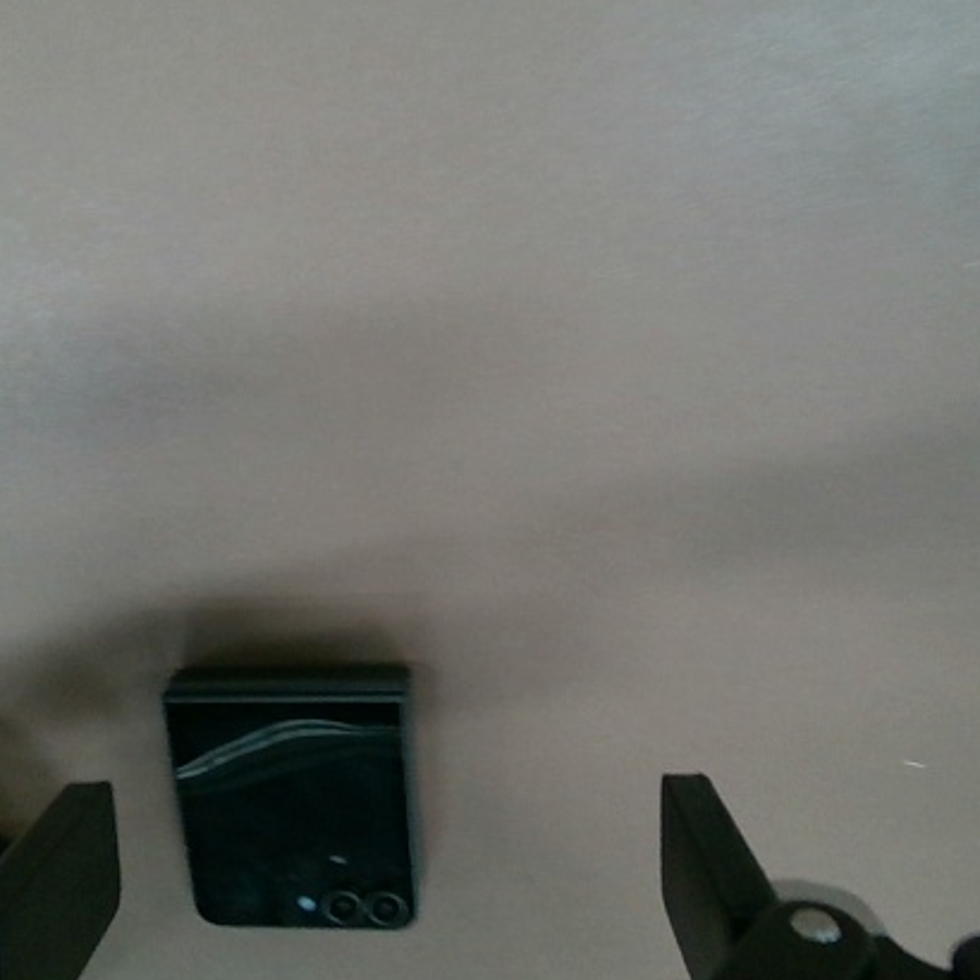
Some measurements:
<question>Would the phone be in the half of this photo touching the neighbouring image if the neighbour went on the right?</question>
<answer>no</answer>
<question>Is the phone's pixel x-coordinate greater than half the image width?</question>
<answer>no</answer>
